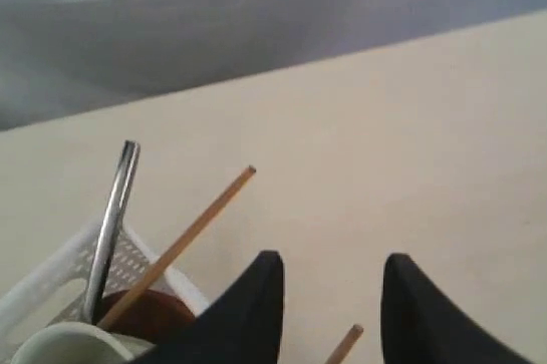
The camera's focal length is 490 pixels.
the brown plate at (x=152, y=309) side-to-side offset from the fingertips: Left: 4 inches.
the steel handle at (x=111, y=219) offset from the fingertips along pointing direction: 6 inches.
EE-frame vertical error the brown plate at (x=152, y=309): Down: 4 inches.
sideways alignment to the steel handle at (x=111, y=219): Left: 5 inches.
